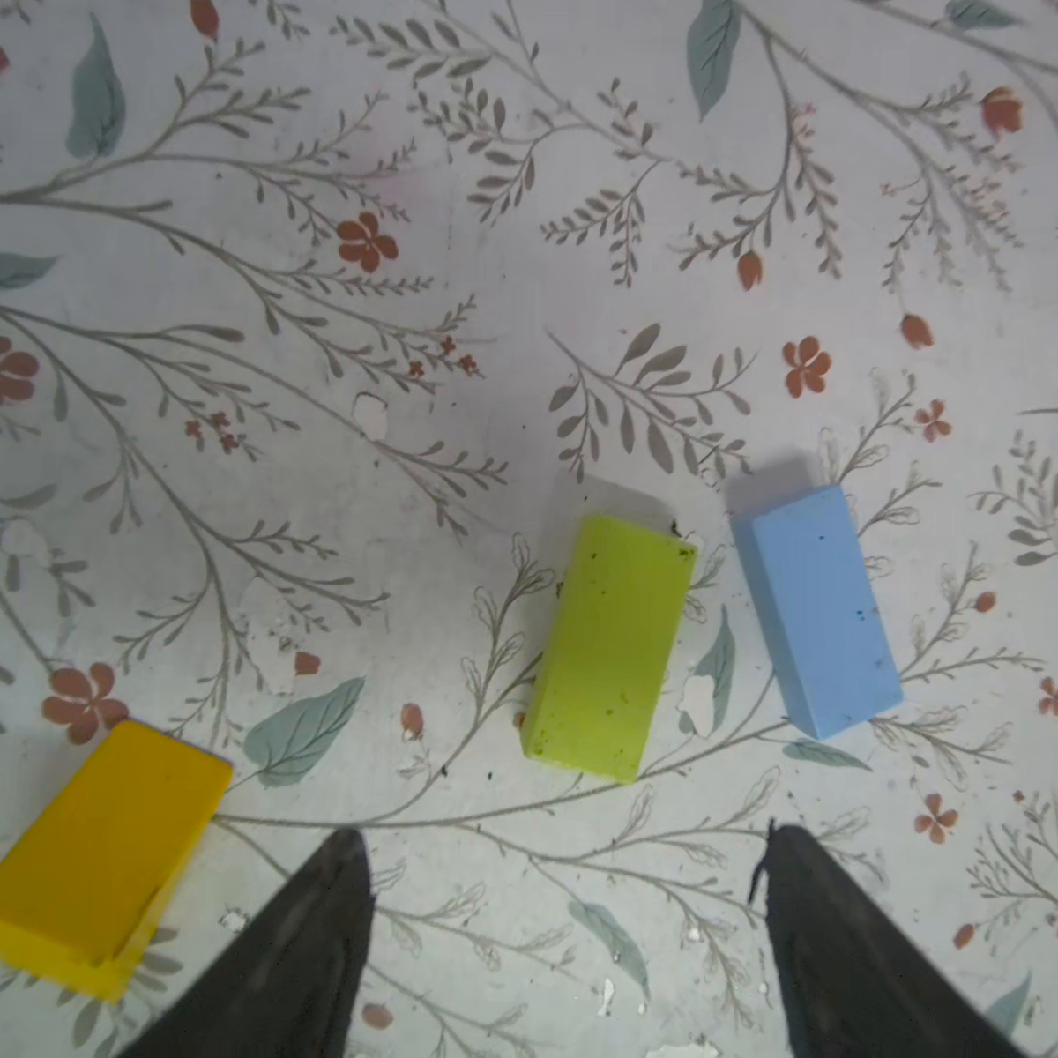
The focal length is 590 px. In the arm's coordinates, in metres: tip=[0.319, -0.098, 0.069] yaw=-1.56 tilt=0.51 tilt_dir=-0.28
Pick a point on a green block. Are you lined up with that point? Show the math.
Green block: pixel (608, 647)
Spot straight below the gripper: (535, 748)
Error right in the picture ~ 0.018 m
Error up in the picture ~ 0.023 m
Picture right, in the arm's axes = (cos(yaw), sin(yaw)) = (cos(-1.56), sin(-1.56)) = (0.011, -1.000)
Picture up, in the arm's axes = (-sin(yaw), cos(yaw)) = (1.000, 0.011)
Move = error right * picture right + error up * picture up = 0.018 * (0.011, -1.000) + 0.023 * (1.000, 0.011) = (0.023, -0.018) m
Goal = tip + move = (0.319, -0.098) + (0.023, -0.018) = (0.342, -0.116) m
Distance to move = sqrt(0.023**2 + (-0.018)**2) = 0.029 m
Lined up (within 0.02 m)? 0.029 >= 0.02, so no
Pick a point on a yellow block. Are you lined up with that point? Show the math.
Yellow block: pixel (100, 853)
Spot straight below the gripper: (535, 748)
Error right in the picture ~ -0.094 m
Error up in the picture ~ -0.014 m
Picture right, in the arm's axes = (cos(yaw), sin(yaw)) = (cos(-1.56), sin(-1.56)) = (0.011, -1.000)
Picture up, in the arm's axes = (-sin(yaw), cos(yaw)) = (1.000, 0.011)
Move = error right * picture right + error up * picture up = -0.094 * (0.011, -1.000) + (-0.014) * (1.000, 0.011) = (-0.015, 0.094) m
Goal = tip + move = (0.319, -0.098) + (-0.015, 0.094) = (0.304, -0.004) m
Distance to move = sqrt((-0.015)**2 + 0.094**2) = 0.095 m
Lined up (within 0.02 m)? 0.095 >= 0.02, so no
